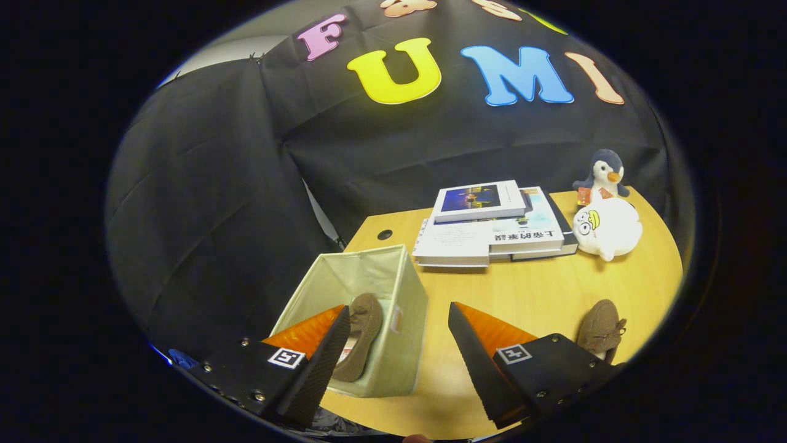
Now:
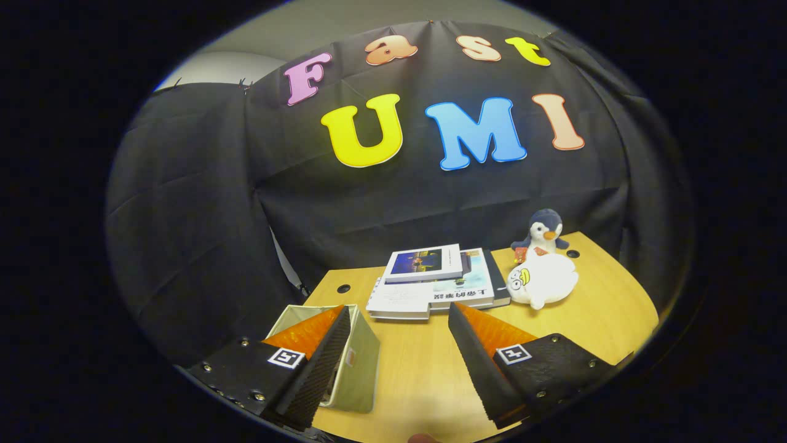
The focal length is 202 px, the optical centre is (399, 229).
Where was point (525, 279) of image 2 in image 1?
[595, 222]
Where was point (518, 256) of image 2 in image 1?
[581, 198]
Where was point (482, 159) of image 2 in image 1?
[529, 97]
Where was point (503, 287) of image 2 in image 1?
[569, 231]
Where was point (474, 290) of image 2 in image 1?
[540, 231]
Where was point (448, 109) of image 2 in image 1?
[485, 51]
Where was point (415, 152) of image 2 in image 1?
[455, 89]
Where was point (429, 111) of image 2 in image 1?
[465, 51]
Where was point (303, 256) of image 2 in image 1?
[339, 202]
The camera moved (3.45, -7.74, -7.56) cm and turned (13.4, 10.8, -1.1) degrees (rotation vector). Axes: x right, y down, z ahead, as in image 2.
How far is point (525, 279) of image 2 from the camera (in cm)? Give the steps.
Same point in image 1: (595, 222)
Lens distortion: too large to triangulate
Estimated depth: about 40.9 cm
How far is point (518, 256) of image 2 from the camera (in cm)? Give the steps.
Same point in image 1: (581, 198)
Lens distortion: too large to triangulate
Estimated depth: about 50.9 cm
